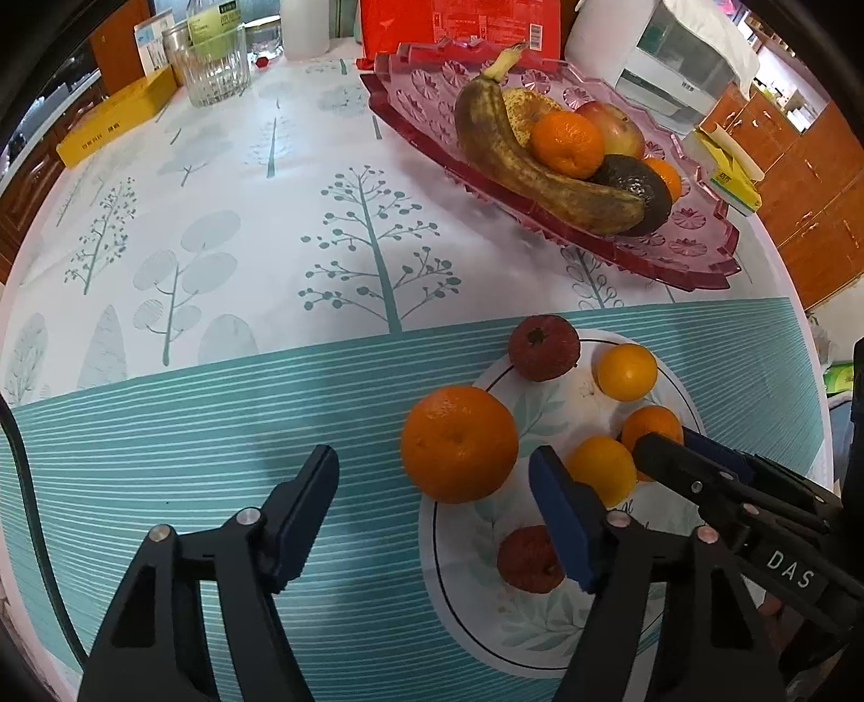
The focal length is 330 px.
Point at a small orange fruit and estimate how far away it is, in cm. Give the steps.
Location: (460, 437)
Edge pixels: (400, 444), (518, 444)
Size in the image = 518 - 400 = 118 px
Actual size ≈ 4.4 cm
Distance = focal length · actual size / size in the image = 330 · 4.4 / 118 = 12.3 cm
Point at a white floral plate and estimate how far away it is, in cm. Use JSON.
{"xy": [523, 634], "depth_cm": 12.1}
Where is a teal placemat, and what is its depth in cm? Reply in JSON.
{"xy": [187, 447], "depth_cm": 12.7}
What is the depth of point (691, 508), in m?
0.152
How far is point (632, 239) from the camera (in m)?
0.175
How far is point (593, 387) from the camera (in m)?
0.166
